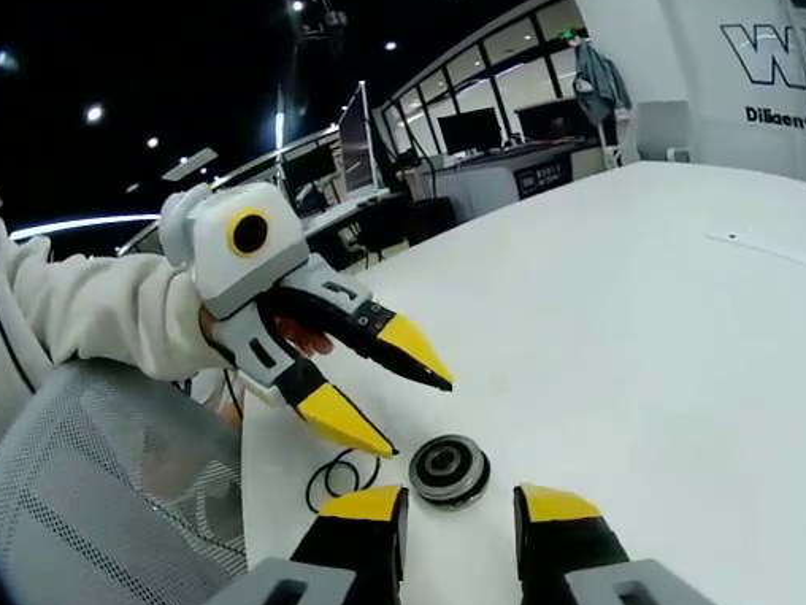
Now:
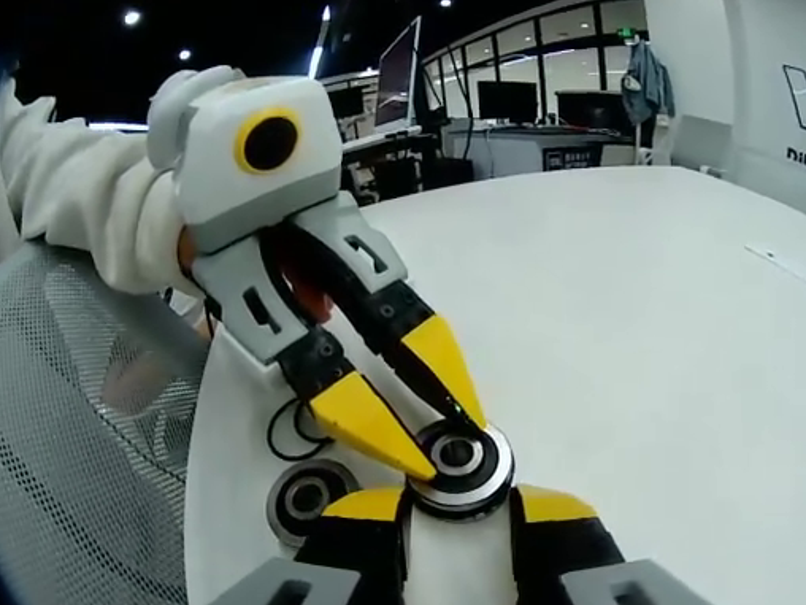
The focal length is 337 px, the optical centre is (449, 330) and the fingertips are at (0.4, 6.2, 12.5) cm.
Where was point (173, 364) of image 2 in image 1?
[209, 448]
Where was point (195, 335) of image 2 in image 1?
[221, 421]
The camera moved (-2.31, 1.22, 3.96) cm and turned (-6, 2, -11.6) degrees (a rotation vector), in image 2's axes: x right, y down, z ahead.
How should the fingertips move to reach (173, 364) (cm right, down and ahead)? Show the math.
In image 1: (209, 448)
Lens distortion: too large to triangulate
Estimated depth ≈ 20.9 cm
Right of the camera ≈ -22.8 cm
Down from the camera ≈ 2.8 cm
From the fingertips = (right, down, depth) − fingertips = (-22.8, 2.8, 20.9) − (0.4, 6.2, 12.5) = (-23.2, -3.4, 8.4) cm
If I closed now, would that point be between the fingertips? no
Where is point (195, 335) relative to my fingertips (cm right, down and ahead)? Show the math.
In image 1: (221, 421)
Lens distortion: too large to triangulate
Estimated depth ≈ 24.2 cm
Right of the camera ≈ -22.9 cm
Down from the camera ≈ 0.5 cm
From the fingertips = (right, down, depth) − fingertips = (-22.9, 0.5, 24.2) − (0.4, 6.2, 12.5) = (-23.3, -5.7, 11.7) cm
If I closed now, would that point be between the fingertips? no
